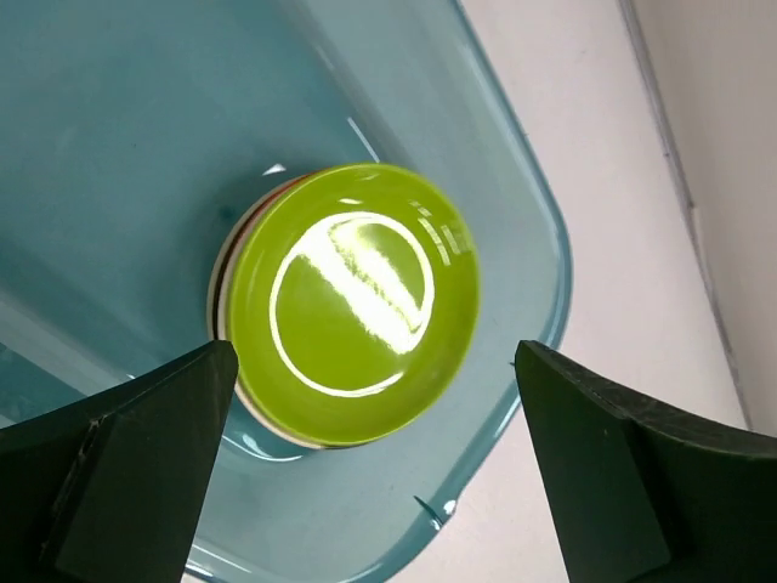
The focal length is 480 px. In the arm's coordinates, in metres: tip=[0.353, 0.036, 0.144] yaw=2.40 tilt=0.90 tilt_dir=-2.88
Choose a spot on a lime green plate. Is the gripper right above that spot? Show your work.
Lime green plate: at (353, 298)
Spot straight below the gripper: (270, 307)
Error right in the picture ≈ 0.045 m
Error up in the picture ≈ 0.000 m
Picture right, in the arm's axes = (cos(yaw), sin(yaw)) = (cos(2.40), sin(2.40)) = (-0.737, 0.675)
Picture up, in the arm's axes = (-sin(yaw), cos(yaw)) = (-0.675, -0.737)
Move = error right × picture right + error up × picture up = 0.045 × (-0.737, 0.675) + 0.000 × (-0.675, -0.737) = (-0.033, 0.030) m
New position = tip + move = (0.353, 0.036) + (-0.033, 0.030) = (0.320, 0.066) m
Distance to move = √((-0.033)² + 0.030²) = 0.045 m
Lined up (within 0.02 m)? 0.045 ≥ 0.02, so no
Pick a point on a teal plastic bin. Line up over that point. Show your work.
Teal plastic bin: at (534, 329)
Spot straight below the gripper: (270, 307)
Error right in the picture ≈ 0.248 m
Error up in the picture ≈ -0.055 m
Picture right, in the arm's axes = (cos(yaw), sin(yaw)) = (cos(2.40), sin(2.40)) = (-0.737, 0.675)
Picture up, in the arm's axes = (-sin(yaw), cos(yaw)) = (-0.675, -0.737)
Move = error right × picture right + error up × picture up = 0.248 × (-0.737, 0.675) + (-0.055) × (-0.675, -0.737) = (-0.146, 0.208) m
New position = tip + move = (0.353, 0.036) + (-0.146, 0.208) = (0.207, 0.244) m
Distance to move = √((-0.146)² + 0.208²) = 0.254 m
Lined up already (within 0.02 m)? 0.254 ≥ 0.02, so no
